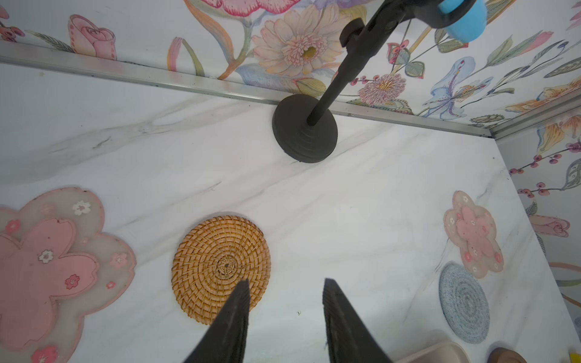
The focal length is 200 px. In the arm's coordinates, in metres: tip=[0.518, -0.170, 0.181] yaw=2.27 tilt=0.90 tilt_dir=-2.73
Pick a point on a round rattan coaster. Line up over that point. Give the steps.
Round rattan coaster: at (222, 255)
Spot straight below the gripper: (237, 277)
Offset right in the picture: about -0.019 m
Offset up in the picture: about 0.022 m
Picture right, in the arm's axes = (cos(yaw), sin(yaw)) = (cos(2.27), sin(2.27)) = (-0.644, 0.765)
Picture up, in the arm's axes = (-sin(yaw), cos(yaw)) = (-0.765, -0.644)
Move = offset right * picture right + offset up * picture up = -0.019 * (-0.644, 0.765) + 0.022 * (-0.765, -0.644) = (-0.005, -0.029) m
Goal = tip + move = (0.518, -0.170) + (-0.005, -0.029) = (0.513, -0.199) m
Length of the move = sqrt((-0.005)^2 + (-0.029)^2) = 0.029 m
Lined up before the move (within 0.02 m)? 0.029 >= 0.02, so no
